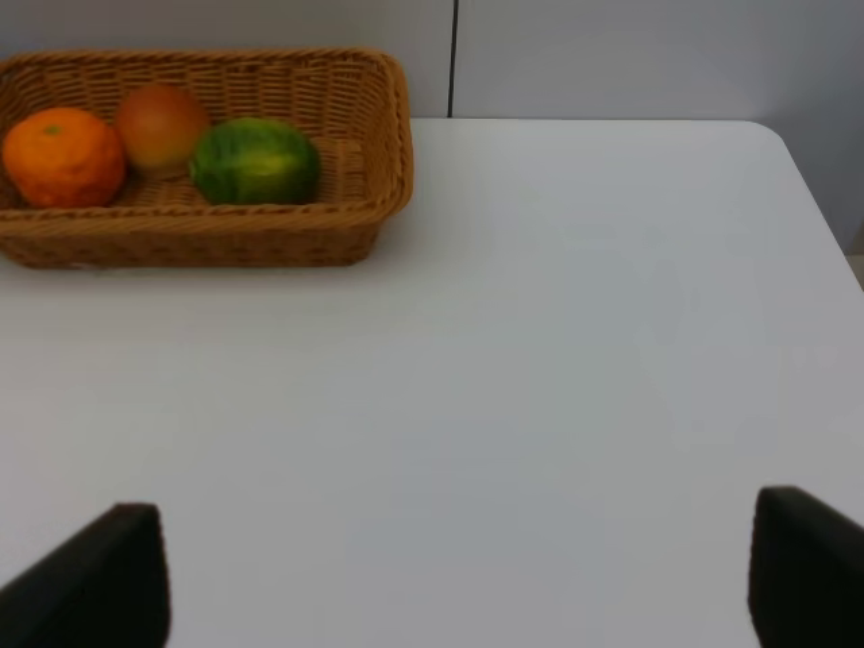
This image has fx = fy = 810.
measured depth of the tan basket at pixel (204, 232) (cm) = 48.1
